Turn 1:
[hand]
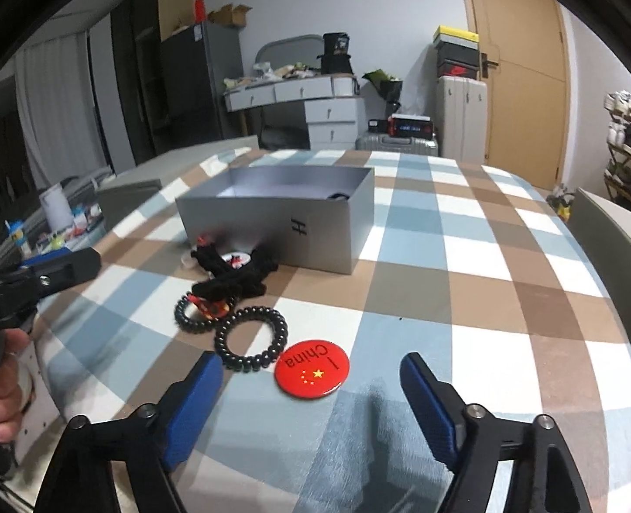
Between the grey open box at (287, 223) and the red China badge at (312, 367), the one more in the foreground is the red China badge.
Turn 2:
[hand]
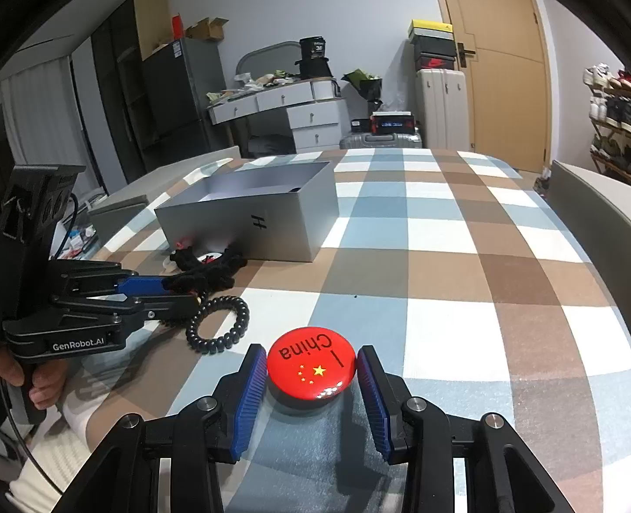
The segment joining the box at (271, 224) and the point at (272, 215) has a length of eight millimetres.
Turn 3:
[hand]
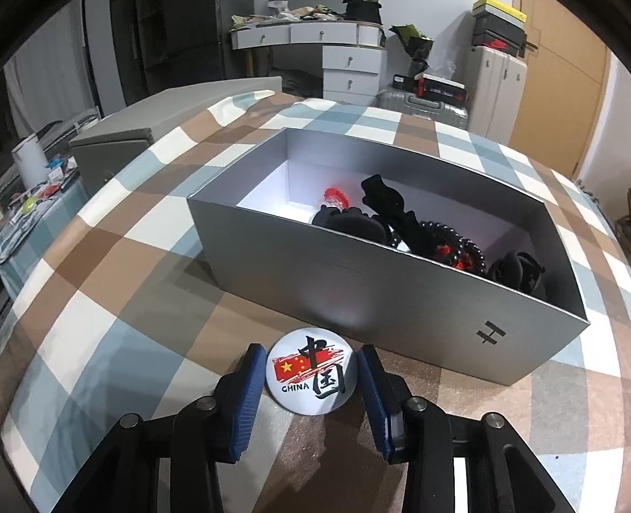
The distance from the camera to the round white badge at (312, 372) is one hundred thirteen millimetres.
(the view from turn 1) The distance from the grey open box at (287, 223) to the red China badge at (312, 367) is one hundred sixteen millimetres.
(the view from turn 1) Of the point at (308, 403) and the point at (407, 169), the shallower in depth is the point at (308, 403).
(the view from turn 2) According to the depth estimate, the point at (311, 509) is seventy-six millimetres from the camera.
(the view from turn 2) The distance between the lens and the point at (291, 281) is two hundred sixteen millimetres.
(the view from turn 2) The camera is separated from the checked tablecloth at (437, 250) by two hundred twenty-one millimetres.
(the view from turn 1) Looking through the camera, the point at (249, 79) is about one thousand seven hundred forty millimetres away.
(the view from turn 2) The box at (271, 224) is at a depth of two hundred twenty-five millimetres.
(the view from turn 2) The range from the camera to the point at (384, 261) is two hundred nineteen millimetres.
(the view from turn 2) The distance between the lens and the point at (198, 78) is one thousand six hundred fifty-two millimetres.
